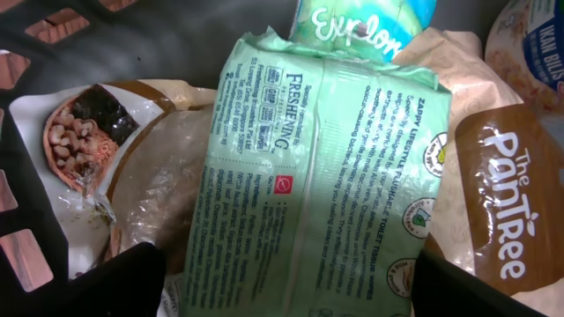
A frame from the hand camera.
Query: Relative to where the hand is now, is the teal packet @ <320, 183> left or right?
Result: Right for the teal packet @ <320, 183>.
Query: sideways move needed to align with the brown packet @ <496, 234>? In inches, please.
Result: Something like 3.0 inches to the right.
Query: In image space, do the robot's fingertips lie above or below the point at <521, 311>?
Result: The robot's fingertips appear above the point at <521, 311> in the photo.
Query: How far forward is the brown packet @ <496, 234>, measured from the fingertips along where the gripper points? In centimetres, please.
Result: The brown packet @ <496, 234>: 0.8 centimetres.
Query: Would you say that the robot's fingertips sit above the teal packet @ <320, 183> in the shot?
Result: No.
